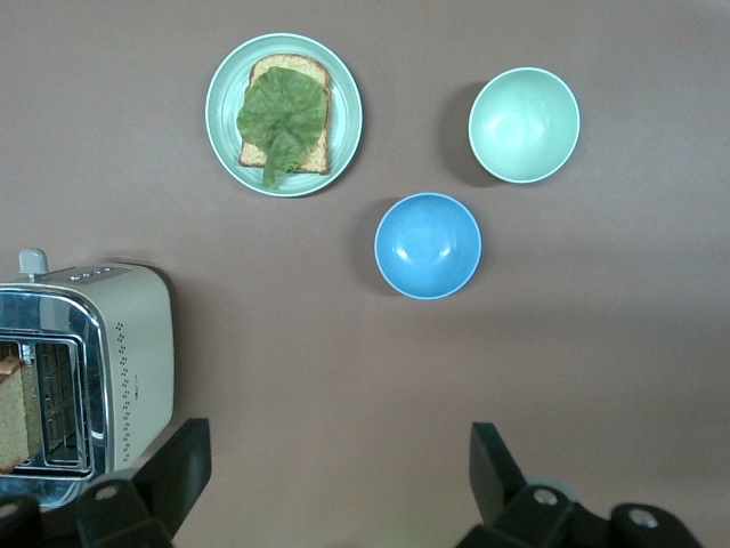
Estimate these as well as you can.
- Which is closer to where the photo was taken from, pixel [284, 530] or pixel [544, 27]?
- pixel [544, 27]
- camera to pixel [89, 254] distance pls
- 0.618 metres
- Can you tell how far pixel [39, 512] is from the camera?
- 0.103 metres
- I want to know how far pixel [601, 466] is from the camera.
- 0.671 metres
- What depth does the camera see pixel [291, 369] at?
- 0.648 metres
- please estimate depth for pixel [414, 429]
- 0.662 metres
